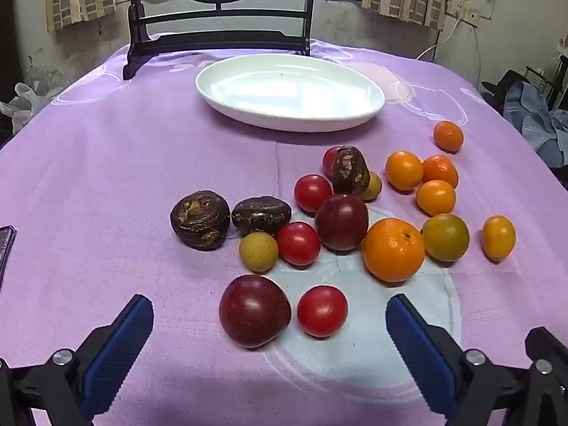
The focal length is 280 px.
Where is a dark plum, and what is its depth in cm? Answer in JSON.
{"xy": [255, 310], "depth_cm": 13.7}
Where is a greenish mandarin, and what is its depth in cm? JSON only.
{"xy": [446, 238], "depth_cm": 18.4}
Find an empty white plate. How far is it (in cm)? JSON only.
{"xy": [227, 108], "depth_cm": 28.0}
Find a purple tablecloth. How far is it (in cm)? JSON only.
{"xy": [88, 173], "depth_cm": 24.9}
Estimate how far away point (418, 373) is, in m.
0.075
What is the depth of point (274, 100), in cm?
35.8
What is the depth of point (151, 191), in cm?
23.6
